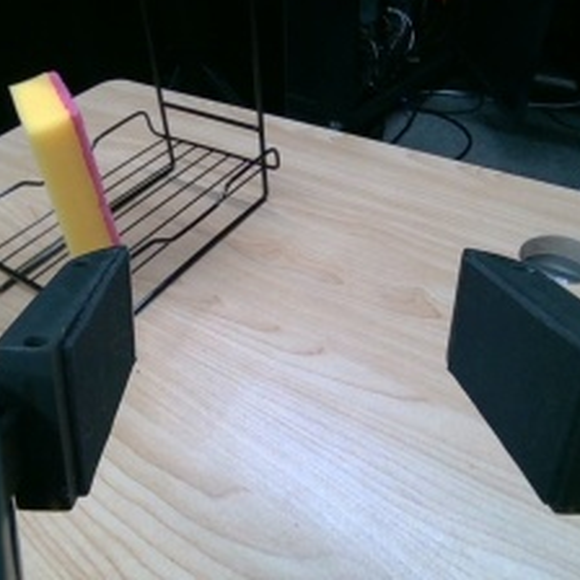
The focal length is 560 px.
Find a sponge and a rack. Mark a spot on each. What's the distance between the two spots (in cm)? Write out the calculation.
Sponge: at (45, 104), depth ≈ 29.8 cm
Rack: at (185, 185), depth ≈ 49.6 cm
Gap in the image plane ≈ 5.4 cm
Depth gap = 49.6 - 29.8 = 19.8 cm
Total distance = sqrt(gap in the image plane^2 + depth gap^2) = sqrt(5.4^2 + 19.8^2) = 20.5 cm
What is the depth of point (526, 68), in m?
1.436
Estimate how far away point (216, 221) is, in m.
0.451
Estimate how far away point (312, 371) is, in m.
0.327
